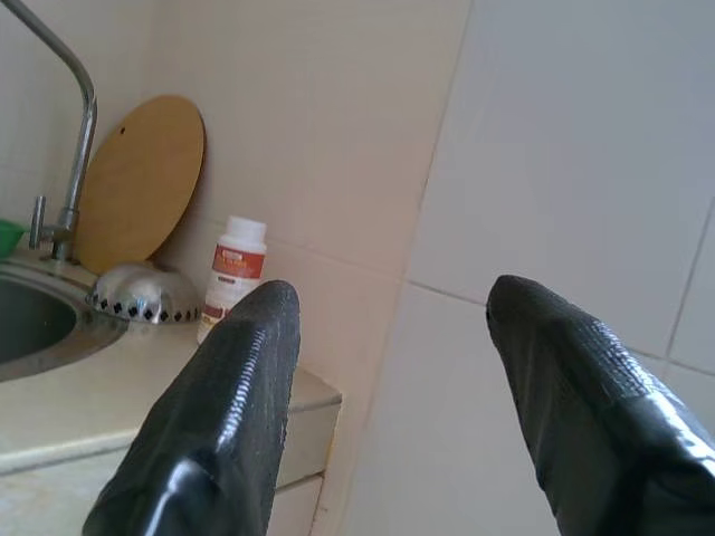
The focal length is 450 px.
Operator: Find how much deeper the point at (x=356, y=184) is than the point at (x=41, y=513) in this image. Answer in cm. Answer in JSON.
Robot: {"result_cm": 21.1}
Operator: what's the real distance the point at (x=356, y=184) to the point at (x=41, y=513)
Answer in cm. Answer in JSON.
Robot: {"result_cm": 34.1}
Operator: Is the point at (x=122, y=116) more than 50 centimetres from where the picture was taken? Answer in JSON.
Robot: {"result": true}
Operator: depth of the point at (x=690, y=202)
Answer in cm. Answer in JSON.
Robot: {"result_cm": 27.8}
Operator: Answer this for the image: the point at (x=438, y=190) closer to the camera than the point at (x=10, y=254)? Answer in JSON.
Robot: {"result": true}
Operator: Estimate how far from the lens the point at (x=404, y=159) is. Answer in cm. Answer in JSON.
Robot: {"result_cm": 41.7}
